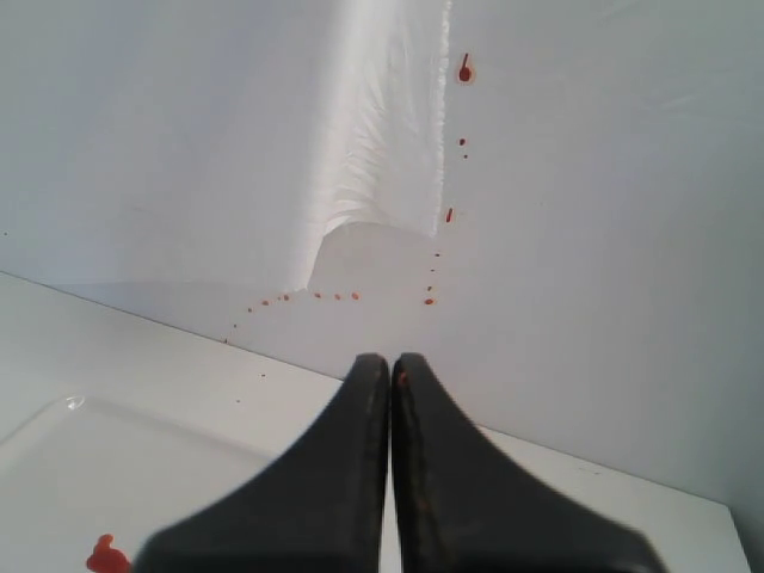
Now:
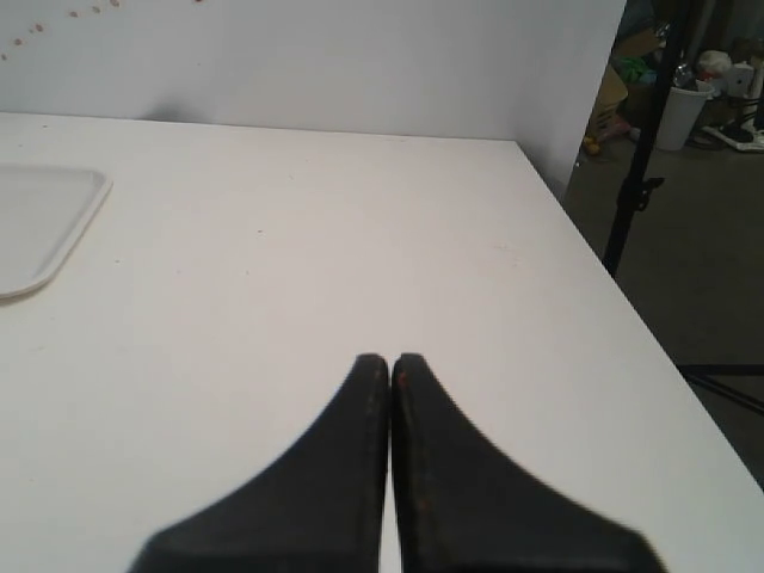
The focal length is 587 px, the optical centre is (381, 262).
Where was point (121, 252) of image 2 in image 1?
out of view
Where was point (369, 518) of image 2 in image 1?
on the gripper
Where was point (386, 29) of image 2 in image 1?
[606, 373]
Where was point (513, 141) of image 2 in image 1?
[725, 506]
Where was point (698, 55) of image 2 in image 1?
out of view
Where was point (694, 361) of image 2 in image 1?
out of view
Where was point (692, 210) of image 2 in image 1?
out of view
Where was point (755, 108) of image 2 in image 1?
out of view
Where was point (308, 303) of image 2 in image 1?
out of view
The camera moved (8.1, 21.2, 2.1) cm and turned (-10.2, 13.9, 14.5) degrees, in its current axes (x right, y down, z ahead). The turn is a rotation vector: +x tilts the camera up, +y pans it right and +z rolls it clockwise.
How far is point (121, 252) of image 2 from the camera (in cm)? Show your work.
In image 1: out of view, so can't triangulate
Depth ≈ 45.4 cm
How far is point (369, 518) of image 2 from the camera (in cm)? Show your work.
In image 1: it moves with the camera, so can't triangulate
Depth ≈ 6.1 cm
